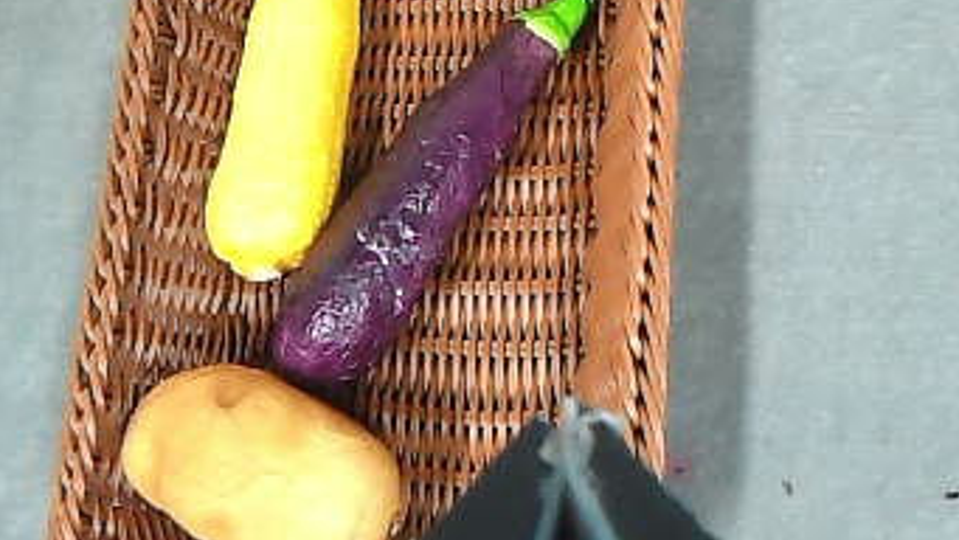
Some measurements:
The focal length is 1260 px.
1. Suppose the eggplant is centered in the frame; which way should the camera turn to center the potato instead, left or right? Return JSON.
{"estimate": "left"}
2. From the camera's angle, does the potato head right if it's pushed away from the eggplant? Return JSON.
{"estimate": "no"}
